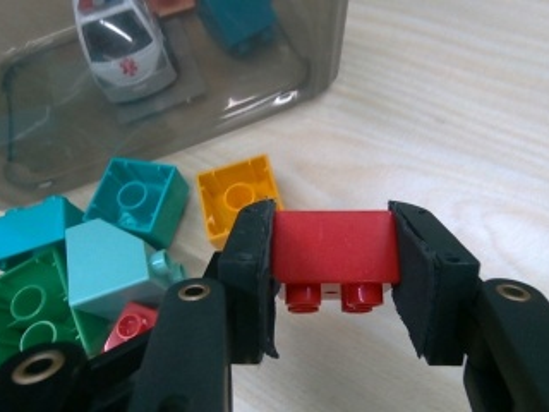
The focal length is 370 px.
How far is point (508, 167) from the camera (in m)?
0.174
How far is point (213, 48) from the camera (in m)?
0.219
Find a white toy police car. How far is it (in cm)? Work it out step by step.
Location: (117, 23)
Edge pixels: (87, 56), (159, 31)
Span in the image = sqrt((159 - 87)**2 + (56 - 31)**2) = 76 px
Actual span ~ 3.9 cm
Depth = focal length * actual span / span in the image = 370 * 3.9 / 76 = 19.0 cm
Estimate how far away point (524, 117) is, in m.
0.185
